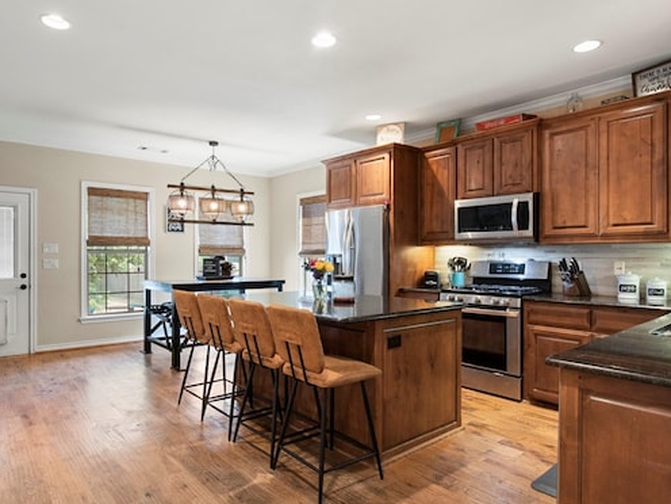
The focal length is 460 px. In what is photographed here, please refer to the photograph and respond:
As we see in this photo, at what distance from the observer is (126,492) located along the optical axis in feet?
7.45

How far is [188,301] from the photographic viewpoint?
10.9 ft

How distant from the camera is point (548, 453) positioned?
2955 millimetres

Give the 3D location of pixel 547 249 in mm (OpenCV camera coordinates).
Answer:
(1934, -14, 4415)

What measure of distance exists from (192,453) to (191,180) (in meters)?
4.91

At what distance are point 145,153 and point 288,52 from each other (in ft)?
12.0

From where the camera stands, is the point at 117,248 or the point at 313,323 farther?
the point at 117,248

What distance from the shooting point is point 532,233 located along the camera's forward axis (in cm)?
411

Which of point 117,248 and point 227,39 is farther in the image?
point 117,248

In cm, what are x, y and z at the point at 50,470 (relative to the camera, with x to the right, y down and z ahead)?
(-163, 125, 247)

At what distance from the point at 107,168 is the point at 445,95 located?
14.6 feet

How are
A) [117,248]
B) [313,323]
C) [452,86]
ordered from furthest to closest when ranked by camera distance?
1. [117,248]
2. [452,86]
3. [313,323]

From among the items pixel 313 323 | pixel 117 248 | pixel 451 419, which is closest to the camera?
pixel 313 323

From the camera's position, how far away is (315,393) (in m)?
2.86

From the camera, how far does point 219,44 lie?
10.0 feet

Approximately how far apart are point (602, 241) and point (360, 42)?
243 centimetres

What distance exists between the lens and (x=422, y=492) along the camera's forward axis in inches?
94.5

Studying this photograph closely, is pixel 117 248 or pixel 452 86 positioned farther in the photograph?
pixel 117 248

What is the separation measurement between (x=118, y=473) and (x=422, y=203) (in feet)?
12.4

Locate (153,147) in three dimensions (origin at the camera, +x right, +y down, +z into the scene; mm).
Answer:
(-2341, -1345, 5742)

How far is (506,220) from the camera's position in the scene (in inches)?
168

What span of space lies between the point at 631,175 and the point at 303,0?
2737mm

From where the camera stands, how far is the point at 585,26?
3.01m
